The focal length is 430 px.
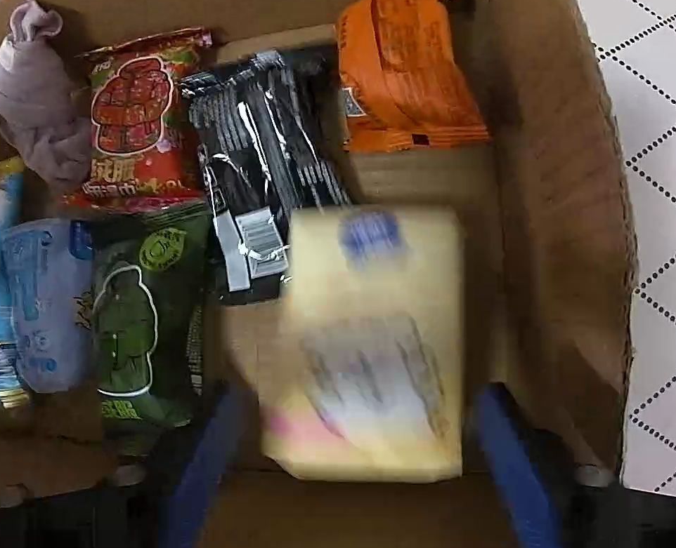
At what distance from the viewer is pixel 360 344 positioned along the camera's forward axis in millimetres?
148

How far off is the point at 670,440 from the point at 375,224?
20.3 centimetres

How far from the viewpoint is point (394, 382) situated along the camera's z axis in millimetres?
146

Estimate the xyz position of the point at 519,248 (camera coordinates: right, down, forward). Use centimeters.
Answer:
(7.2, -1.0, 16.1)

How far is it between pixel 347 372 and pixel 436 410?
0.034 metres

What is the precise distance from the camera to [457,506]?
0.150 m

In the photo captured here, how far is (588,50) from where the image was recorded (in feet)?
0.278

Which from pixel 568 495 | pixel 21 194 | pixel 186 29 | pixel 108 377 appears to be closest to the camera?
pixel 568 495

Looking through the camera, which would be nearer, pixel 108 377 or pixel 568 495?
pixel 568 495

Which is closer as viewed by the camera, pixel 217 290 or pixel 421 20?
pixel 421 20

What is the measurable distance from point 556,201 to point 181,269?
15.5cm

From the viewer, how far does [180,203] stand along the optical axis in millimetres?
200

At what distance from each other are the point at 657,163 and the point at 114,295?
0.922ft

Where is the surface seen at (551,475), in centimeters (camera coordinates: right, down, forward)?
(4.3, 4.1, 7.3)

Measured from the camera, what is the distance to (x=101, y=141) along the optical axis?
0.191 meters

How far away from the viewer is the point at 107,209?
201 millimetres

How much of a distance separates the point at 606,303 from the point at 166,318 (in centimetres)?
16.6

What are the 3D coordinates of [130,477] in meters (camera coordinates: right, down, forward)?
(-0.043, 0.041, 0.074)

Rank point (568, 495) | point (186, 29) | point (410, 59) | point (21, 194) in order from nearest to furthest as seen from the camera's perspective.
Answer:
point (568, 495)
point (410, 59)
point (186, 29)
point (21, 194)

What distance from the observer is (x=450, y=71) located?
5.66 inches

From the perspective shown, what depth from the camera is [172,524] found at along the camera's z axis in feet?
0.225

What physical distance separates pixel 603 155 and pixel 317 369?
11.4cm

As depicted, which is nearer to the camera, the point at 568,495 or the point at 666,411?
the point at 568,495
